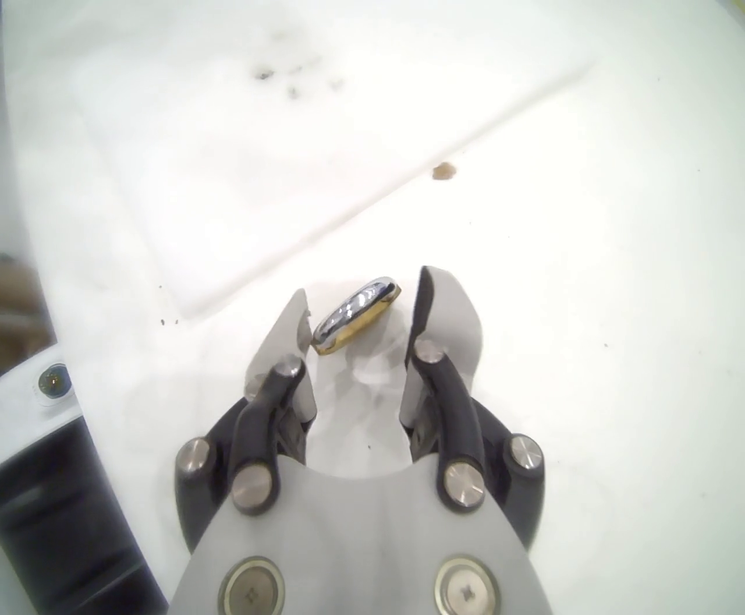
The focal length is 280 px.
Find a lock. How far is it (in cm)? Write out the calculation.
Location: (355, 311)
Endpoints: (314, 347), (395, 282)
Size in pixels = sqrt((395 - 314)^2 + (347 - 282)^2) = 104 px
Physical size ≈ 4.1 cm
Depth = focal length * physical size / size in pixels = 280 * 4.1 / 104 = 11.0 cm
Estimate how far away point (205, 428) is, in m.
0.143
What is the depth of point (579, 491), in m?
0.136
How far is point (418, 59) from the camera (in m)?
0.178
